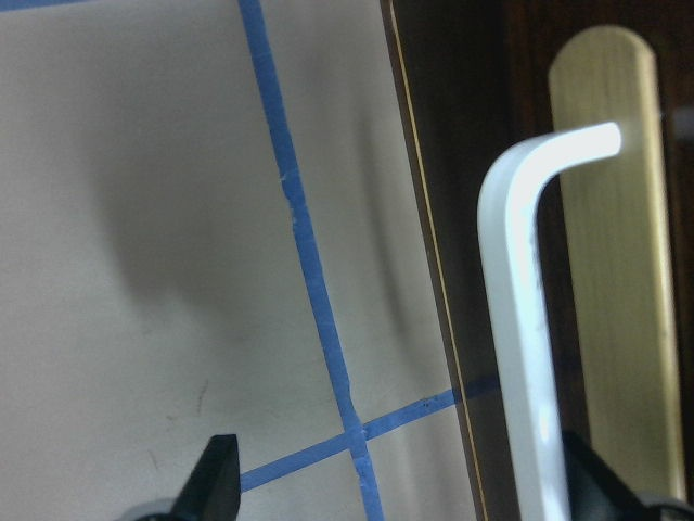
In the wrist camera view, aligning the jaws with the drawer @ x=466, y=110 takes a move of 1 in to the right and 5 in up.
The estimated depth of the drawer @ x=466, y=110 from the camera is 8 in.
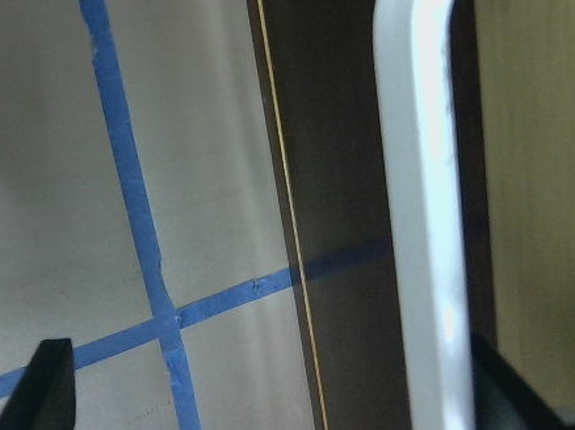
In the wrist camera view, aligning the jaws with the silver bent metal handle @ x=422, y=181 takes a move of 1 in to the right and 2 in up.
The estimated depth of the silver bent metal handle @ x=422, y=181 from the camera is 5 in.
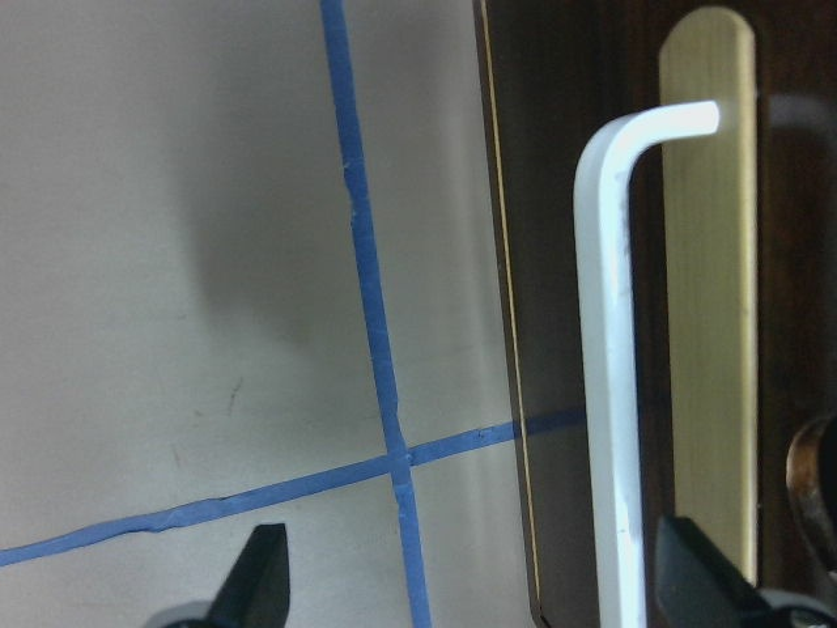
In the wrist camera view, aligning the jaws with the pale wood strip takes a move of 2 in to the right and 3 in up.
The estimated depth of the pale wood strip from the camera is 6 in.
